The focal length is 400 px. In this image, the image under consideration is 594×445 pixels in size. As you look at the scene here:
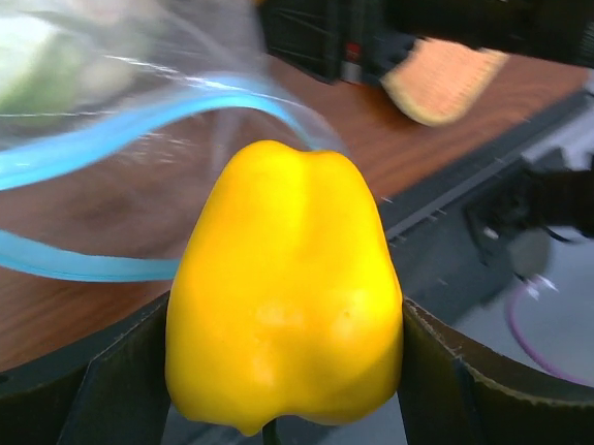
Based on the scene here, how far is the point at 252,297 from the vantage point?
0.097m

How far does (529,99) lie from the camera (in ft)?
1.541

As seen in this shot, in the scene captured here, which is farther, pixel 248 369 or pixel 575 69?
pixel 575 69

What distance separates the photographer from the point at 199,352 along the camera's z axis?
9.3 centimetres

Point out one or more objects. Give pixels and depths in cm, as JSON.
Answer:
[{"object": "glossy yellow pepper", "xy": [283, 291], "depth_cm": 9.8}]

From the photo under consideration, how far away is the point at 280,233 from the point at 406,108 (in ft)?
0.864

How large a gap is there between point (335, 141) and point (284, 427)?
226 millimetres

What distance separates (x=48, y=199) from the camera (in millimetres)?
227

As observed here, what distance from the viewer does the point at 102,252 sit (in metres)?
0.241

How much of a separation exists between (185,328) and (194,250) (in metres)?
0.022

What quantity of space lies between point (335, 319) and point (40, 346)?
8.11 inches

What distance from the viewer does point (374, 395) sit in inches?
3.90

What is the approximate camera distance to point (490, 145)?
1.419 feet

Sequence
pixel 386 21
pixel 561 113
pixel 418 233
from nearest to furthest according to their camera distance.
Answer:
pixel 386 21 < pixel 418 233 < pixel 561 113

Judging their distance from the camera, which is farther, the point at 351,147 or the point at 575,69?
the point at 575,69

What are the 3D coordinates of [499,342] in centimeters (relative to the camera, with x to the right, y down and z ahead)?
(22.8, 13.5, 44.0)

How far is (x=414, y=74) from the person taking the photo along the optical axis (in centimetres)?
35.0

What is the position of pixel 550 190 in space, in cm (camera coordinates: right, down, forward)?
(26.1, -3.3, 40.4)
